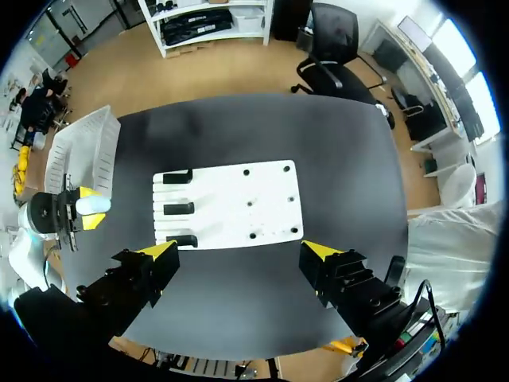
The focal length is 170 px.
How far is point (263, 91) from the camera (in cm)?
122.7
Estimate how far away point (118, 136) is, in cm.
34.9
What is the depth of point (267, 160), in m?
0.338
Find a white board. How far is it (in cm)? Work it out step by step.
Location: (246, 203)
Edge pixels: (223, 166), (230, 247)
Size in the image = √((230 − 223)² + (247 − 166)²) = 81 px
Physical size ≈ 15.7 cm
Distance = focal length × physical size / size in the image = 170 × 15.7 / 81 = 33.0 cm
